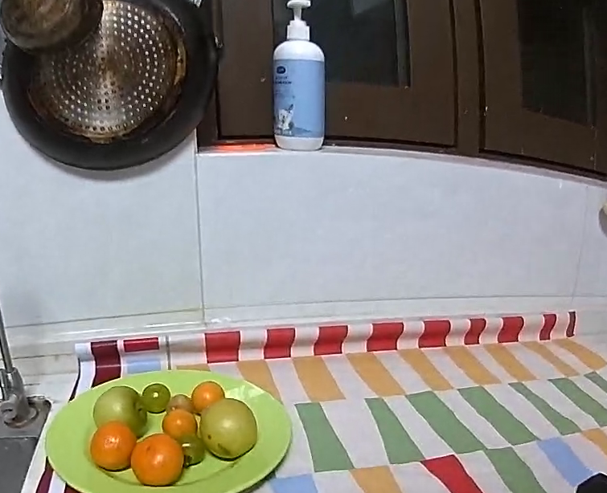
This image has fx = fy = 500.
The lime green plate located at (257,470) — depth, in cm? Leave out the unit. 35.0
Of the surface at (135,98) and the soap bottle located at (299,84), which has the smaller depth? surface at (135,98)
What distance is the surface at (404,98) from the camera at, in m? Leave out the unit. 0.662
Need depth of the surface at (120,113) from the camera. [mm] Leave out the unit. 467
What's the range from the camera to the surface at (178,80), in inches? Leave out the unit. 18.7
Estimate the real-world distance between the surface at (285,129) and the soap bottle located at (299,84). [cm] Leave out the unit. 5.8
